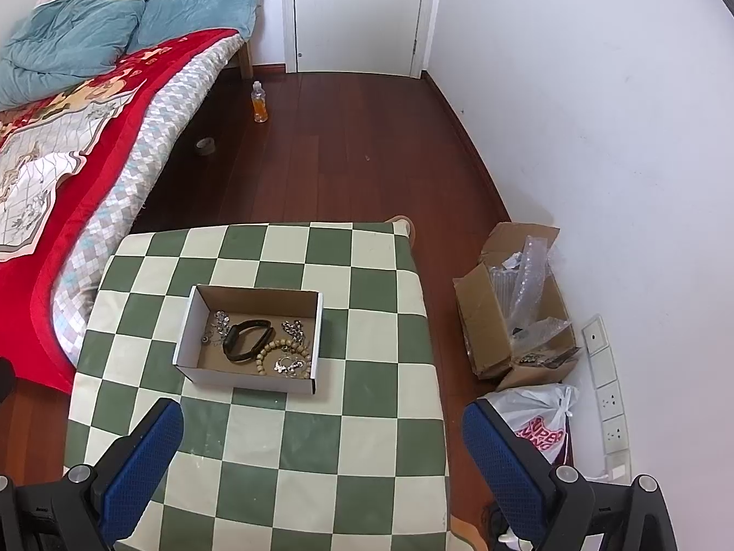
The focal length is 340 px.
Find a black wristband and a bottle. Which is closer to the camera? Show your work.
Black wristband: pixel (237, 329), depth ≈ 44.4 cm
Bottle: pixel (259, 98), depth ≈ 137.4 cm
Compare the depths: 44.4 < 137.4
Closer to the camera: black wristband
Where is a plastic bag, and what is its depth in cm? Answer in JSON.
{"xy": [534, 413], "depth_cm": 63.8}
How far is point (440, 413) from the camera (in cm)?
41.5
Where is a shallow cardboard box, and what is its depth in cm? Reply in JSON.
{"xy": [295, 305], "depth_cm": 45.3}
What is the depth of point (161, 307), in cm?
48.9
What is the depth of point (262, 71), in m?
1.817
